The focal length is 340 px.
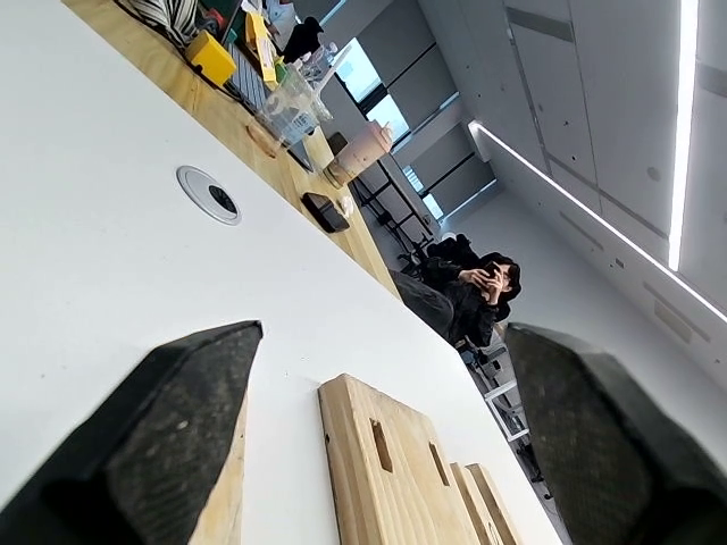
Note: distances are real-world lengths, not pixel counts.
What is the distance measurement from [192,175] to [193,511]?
1.032ft

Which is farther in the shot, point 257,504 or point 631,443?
point 257,504

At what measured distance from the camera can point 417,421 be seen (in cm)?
31.9

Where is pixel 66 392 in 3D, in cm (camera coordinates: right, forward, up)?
(-11.9, 13.2, -3.6)

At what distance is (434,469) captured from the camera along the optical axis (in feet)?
0.953

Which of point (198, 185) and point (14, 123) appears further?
point (198, 185)

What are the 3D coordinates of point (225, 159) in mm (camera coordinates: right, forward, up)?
(-167, 385, 157)

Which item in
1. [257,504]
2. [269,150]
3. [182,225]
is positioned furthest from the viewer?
[269,150]

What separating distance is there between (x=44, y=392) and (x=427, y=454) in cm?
25.8

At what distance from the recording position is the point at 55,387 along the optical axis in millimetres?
130

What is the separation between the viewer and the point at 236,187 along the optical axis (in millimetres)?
367

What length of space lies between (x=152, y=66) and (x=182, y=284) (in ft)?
1.156

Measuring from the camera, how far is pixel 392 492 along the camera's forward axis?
224 millimetres

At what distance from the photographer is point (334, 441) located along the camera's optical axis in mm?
234

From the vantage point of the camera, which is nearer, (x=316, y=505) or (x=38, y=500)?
(x=38, y=500)

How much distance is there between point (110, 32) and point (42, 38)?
16.7cm

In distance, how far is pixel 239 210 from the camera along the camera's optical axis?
342mm

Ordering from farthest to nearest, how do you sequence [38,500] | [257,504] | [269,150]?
1. [269,150]
2. [257,504]
3. [38,500]

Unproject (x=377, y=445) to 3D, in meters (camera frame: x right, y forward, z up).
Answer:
(0.002, 0.249, -0.106)

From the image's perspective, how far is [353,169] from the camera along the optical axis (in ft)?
2.954

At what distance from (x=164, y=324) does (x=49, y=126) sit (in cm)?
14.0

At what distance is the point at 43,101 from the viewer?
0.208 m

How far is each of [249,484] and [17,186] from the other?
0.184 metres
